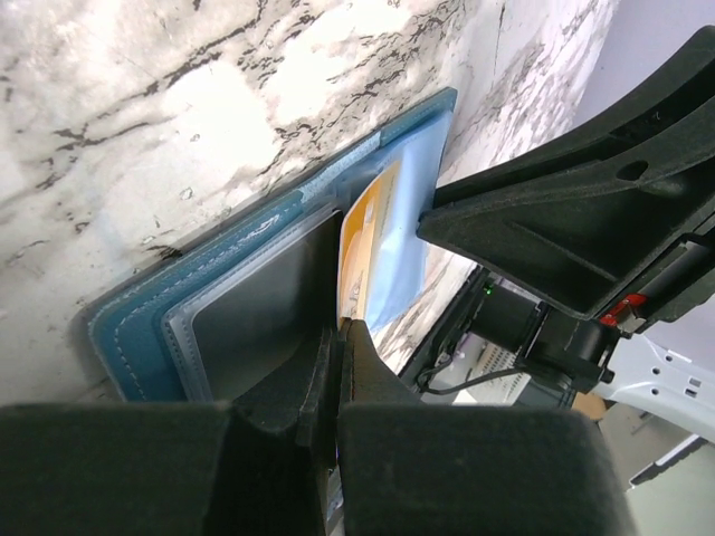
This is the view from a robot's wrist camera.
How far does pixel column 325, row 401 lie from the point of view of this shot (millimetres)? 79 millimetres.
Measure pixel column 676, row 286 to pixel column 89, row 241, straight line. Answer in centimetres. 19.0 centimetres.
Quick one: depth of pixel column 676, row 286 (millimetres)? 165 millimetres.
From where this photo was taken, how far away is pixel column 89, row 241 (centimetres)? 7.5 centimetres.
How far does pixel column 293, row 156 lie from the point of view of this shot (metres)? 0.113 metres.
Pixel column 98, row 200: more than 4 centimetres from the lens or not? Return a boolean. True
